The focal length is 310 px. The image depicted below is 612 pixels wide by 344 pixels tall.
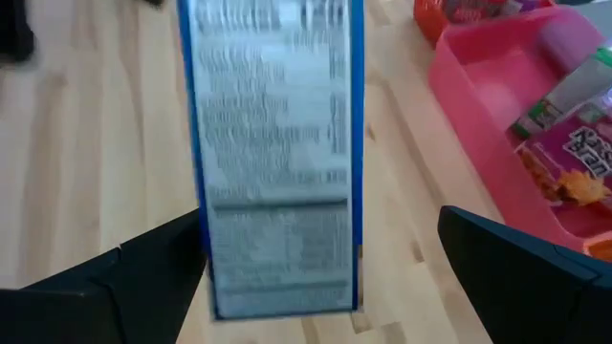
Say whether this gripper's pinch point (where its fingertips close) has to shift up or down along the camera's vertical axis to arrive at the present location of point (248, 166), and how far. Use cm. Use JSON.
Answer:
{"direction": "up", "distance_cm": 1.9}

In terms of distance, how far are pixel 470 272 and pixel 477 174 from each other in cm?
30.3

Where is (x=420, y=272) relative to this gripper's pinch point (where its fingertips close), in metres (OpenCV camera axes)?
(0.104, 0.083, 0.196)

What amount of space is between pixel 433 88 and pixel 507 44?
0.117 metres

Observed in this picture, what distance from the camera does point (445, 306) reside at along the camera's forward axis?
0.293 meters

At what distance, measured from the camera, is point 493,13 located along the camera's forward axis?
1.242 ft

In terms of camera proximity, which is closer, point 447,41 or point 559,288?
point 559,288

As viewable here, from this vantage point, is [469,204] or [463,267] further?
[469,204]

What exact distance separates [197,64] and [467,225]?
86 mm

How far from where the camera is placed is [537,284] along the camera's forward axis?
0.069 m

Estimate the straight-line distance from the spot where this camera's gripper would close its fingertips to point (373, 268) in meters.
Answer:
0.220

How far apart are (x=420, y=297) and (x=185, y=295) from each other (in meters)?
0.267

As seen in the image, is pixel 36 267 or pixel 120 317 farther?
pixel 36 267

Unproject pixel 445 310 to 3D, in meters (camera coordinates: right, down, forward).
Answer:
(0.133, 0.132, 0.291)

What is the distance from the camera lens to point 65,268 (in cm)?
30.0

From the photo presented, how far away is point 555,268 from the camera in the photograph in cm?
6.4

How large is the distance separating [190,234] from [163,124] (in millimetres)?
323

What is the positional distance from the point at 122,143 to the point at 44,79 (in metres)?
0.157

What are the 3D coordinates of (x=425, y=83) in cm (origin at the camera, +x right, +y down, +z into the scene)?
(16.0, -11.4, 41.1)

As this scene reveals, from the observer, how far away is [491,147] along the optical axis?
318 millimetres

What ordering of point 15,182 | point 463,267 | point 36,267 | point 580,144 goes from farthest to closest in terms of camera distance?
point 15,182 > point 36,267 > point 580,144 > point 463,267

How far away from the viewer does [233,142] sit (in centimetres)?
7.6

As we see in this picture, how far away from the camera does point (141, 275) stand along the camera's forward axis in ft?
0.221

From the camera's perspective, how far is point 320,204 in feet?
0.270

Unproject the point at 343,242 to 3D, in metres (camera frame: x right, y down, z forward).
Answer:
(0.011, 0.020, 0.084)

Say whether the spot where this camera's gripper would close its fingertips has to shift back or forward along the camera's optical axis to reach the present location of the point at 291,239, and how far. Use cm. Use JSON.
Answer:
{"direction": "back", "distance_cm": 2.6}

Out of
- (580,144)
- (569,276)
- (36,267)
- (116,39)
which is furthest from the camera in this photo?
(116,39)
